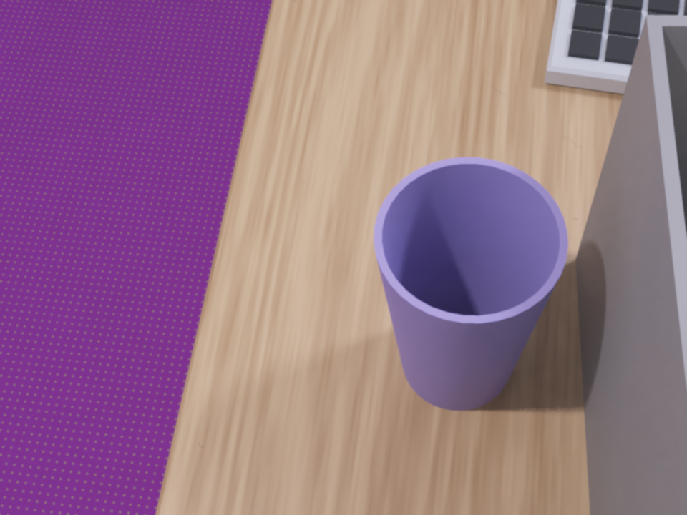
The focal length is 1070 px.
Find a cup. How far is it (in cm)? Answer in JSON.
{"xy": [466, 267], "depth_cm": 46.8}
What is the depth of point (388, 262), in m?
0.42
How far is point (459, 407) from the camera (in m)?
0.47
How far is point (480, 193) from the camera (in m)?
0.42
